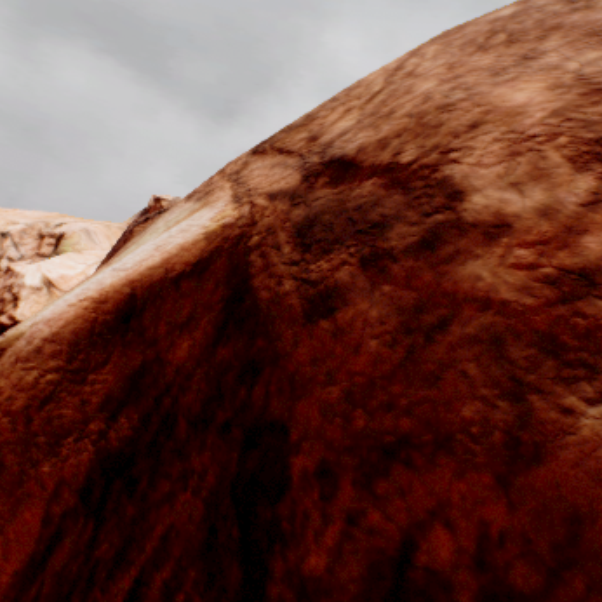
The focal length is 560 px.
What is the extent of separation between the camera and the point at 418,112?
2793 mm

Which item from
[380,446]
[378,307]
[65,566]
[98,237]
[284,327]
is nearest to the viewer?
[380,446]

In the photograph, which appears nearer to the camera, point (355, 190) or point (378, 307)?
point (378, 307)

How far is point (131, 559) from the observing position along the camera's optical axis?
2.76m

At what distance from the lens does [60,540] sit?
302 cm

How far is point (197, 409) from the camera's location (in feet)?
8.93

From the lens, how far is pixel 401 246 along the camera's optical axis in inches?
91.0

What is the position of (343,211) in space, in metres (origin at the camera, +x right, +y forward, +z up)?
(0.18, 2.60, 0.42)

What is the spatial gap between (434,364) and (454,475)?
1.20 ft

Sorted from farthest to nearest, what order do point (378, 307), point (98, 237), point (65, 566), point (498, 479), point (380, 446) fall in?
point (98, 237), point (65, 566), point (378, 307), point (380, 446), point (498, 479)

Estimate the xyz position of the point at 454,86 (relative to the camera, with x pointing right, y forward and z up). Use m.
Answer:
(0.78, 2.95, 1.13)

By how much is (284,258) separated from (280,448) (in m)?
0.85

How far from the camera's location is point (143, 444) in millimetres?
2881

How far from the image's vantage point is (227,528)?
8.42 ft

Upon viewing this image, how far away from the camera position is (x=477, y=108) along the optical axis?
2.59 meters

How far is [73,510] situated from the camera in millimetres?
3001

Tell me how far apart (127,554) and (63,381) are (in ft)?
3.08

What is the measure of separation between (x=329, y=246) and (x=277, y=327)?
438 mm

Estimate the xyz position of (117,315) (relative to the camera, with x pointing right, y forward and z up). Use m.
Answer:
(-1.03, 3.01, -0.08)

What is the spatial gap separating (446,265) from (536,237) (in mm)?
309

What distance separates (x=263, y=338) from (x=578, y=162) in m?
1.41

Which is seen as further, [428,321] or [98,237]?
[98,237]

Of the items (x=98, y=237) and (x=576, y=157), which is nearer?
(x=576, y=157)
